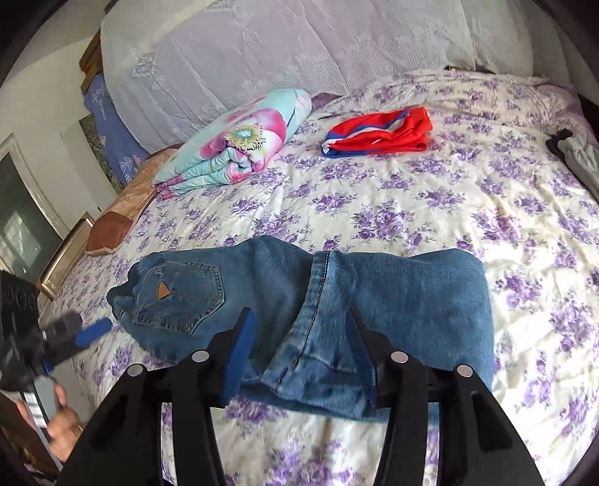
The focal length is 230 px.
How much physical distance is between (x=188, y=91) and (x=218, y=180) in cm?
57.4

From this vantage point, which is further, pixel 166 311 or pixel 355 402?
pixel 166 311

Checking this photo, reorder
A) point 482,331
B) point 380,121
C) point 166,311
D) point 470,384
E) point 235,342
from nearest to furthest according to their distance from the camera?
point 470,384 → point 235,342 → point 482,331 → point 166,311 → point 380,121

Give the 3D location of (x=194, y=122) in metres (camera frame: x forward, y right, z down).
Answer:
(0.809, -0.466, -0.579)

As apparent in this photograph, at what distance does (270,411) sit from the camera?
167mm

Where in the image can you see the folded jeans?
[300, 299]

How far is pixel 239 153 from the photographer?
0.453 meters

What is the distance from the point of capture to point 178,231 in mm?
436

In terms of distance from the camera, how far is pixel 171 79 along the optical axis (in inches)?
24.52

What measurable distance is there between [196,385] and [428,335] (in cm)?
13.8

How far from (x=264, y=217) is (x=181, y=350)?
0.238 m

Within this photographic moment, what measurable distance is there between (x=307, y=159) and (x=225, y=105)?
57.4cm

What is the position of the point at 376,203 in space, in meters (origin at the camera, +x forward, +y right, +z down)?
(0.301, 0.103, -0.070)

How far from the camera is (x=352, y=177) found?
1.204 ft

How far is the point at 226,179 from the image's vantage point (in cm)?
49.4

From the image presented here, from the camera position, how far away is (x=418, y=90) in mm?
446

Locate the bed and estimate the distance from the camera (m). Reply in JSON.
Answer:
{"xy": [431, 209], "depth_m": 0.255}

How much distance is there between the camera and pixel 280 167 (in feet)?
1.566

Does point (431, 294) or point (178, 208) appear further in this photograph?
point (178, 208)
